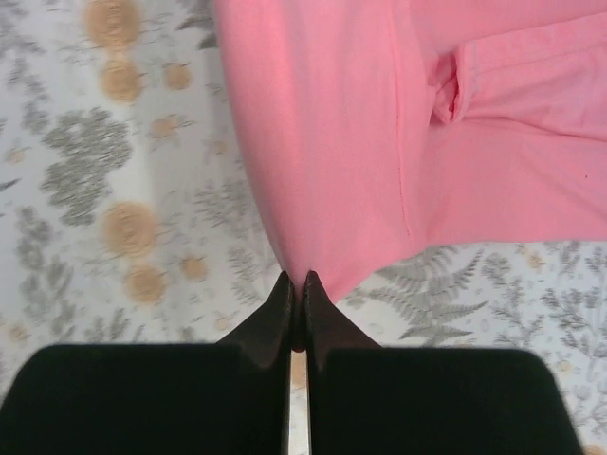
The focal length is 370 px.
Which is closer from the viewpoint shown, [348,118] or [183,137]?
[348,118]

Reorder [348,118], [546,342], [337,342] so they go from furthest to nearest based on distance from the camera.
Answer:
[546,342] > [348,118] > [337,342]

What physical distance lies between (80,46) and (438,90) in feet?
0.834

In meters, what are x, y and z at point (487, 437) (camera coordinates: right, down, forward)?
(0.014, 0.016, 0.029)

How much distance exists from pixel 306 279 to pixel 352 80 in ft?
0.539

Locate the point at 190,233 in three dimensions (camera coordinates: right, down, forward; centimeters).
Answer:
(-8.4, 0.1, 27.6)

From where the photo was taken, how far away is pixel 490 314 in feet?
0.997

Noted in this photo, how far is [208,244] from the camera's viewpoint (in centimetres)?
27.8

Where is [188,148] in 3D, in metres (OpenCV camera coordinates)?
(-0.084, -0.061, 0.271)

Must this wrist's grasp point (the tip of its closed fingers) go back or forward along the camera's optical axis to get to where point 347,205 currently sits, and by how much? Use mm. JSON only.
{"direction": "forward", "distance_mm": 101}

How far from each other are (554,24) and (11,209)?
41.0 cm

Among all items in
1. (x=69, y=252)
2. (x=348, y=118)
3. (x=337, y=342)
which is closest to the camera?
(x=337, y=342)

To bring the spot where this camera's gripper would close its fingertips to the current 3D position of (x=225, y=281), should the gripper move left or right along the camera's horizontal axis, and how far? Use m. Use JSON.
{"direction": "left", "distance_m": 0.058}

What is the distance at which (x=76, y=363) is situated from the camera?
33 mm

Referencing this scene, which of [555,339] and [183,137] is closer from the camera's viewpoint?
[183,137]

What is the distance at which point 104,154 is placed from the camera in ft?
0.871

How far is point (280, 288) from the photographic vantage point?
0.401 feet

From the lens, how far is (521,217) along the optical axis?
288mm

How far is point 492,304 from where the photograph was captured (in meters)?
0.303

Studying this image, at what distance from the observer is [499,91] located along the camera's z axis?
0.861ft

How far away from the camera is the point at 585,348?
0.315 meters

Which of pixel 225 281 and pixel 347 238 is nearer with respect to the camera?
pixel 347 238

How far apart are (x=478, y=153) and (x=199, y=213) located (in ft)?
0.695

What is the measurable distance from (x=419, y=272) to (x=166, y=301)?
0.644ft

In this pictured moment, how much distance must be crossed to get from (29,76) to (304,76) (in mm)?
193

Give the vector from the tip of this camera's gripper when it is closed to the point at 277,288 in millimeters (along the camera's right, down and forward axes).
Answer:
(-7, 0, -27)

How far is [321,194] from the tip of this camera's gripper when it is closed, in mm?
105
